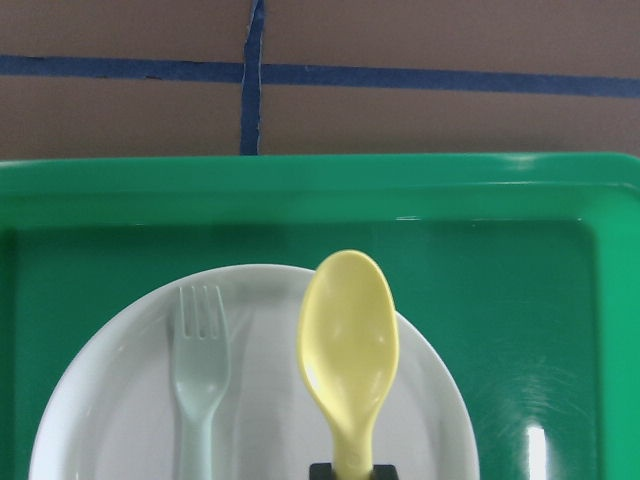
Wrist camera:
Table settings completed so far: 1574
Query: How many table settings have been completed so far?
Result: 1574 table settings
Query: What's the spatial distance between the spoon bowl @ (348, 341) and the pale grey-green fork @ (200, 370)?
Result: 0.079 metres
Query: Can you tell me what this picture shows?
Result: A yellow spoon is seen above a white plate with a pale grey-green fork on it, all over a green tray.
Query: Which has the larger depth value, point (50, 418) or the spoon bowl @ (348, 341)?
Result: Point (50, 418)
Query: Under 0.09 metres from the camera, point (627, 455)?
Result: No
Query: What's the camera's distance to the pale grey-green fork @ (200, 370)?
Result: 0.202 metres
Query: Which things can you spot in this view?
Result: Spoon, fork, white plate, green tray, blue tape
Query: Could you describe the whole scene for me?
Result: A green tray holds a white plate with a pale grey-green fork lying on it, and a yellow spoon is in front of the plate. Beyond the tray is a brown surface marked with crossing strips of blue tape. A dark object shows at the bottom edge, by the spoon's handle.
